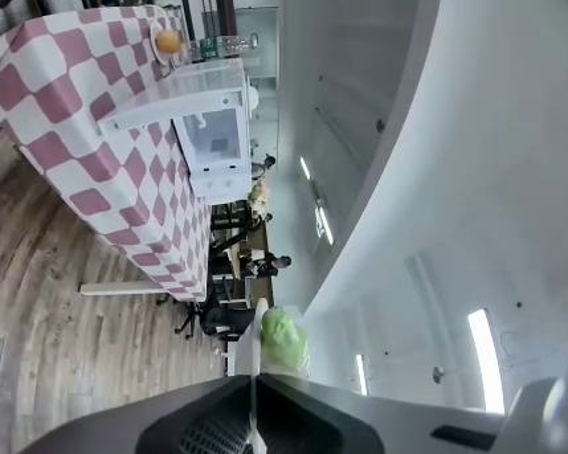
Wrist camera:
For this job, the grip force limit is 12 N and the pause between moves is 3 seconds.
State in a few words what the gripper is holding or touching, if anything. A thin, pale object
How far back from the lens is the point at (x=284, y=339)? (Unit: meters) 0.11 m
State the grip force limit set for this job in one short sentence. The grip force limit is 12 N.
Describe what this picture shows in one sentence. A sideways view from a gripper shows a white microwave with its door open on a table with a checkered cloth, in a bright room with people in the background.
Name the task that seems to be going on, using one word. Microwaving
